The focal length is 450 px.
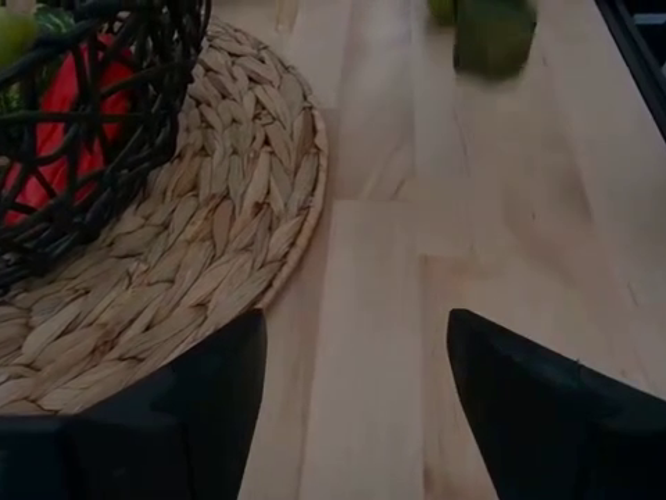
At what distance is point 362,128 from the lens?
290 millimetres

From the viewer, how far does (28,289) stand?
0.210 meters

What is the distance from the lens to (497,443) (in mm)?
84

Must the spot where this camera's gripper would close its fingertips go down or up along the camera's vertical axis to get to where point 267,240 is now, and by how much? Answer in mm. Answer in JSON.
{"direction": "up", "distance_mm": 25}

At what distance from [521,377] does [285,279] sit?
154 millimetres

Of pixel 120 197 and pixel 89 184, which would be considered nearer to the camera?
pixel 89 184

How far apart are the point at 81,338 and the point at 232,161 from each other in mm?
124

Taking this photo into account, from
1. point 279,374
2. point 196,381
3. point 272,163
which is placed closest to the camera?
point 196,381

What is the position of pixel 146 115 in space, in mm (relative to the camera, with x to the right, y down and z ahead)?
(-74, -53, 175)

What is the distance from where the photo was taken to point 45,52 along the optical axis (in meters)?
0.123

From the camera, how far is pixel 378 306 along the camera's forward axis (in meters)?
0.214

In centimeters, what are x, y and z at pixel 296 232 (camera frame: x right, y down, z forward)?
(-1.9, -0.9, 23.3)

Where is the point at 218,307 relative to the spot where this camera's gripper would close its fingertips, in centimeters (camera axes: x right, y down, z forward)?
(-5.9, 0.6, 9.3)

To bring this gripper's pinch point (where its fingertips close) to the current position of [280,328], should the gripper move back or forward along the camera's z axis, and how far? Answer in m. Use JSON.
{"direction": "forward", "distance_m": 0.097}

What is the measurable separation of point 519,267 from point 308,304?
0.354 feet

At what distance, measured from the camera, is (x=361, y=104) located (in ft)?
0.998

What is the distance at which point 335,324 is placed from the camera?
0.682 ft

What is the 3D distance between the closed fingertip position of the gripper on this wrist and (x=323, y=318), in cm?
10.1

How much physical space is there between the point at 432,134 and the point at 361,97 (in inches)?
2.24

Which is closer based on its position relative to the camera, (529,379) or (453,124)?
(529,379)

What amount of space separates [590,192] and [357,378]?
0.176m

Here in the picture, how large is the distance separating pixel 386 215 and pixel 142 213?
0.132 metres

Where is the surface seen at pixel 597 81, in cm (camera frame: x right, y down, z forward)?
(18.8, -12.0, 32.4)

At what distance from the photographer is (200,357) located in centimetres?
7.6

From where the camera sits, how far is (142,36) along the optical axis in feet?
0.504

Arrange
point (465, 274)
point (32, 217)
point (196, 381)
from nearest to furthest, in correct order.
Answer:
point (196, 381) → point (32, 217) → point (465, 274)

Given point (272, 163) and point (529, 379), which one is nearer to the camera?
point (529, 379)
